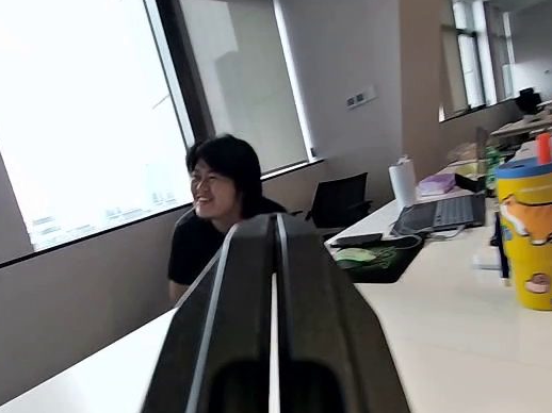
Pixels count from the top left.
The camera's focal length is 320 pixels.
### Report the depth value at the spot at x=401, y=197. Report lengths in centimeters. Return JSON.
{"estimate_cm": 104.5}

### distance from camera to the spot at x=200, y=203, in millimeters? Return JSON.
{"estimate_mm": 976}

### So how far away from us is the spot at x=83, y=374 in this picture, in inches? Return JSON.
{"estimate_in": 23.3}

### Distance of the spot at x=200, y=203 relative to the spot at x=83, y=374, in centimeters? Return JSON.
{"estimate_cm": 52.0}

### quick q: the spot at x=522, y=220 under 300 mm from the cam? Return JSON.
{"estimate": false}

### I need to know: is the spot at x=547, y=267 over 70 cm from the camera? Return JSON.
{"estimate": false}

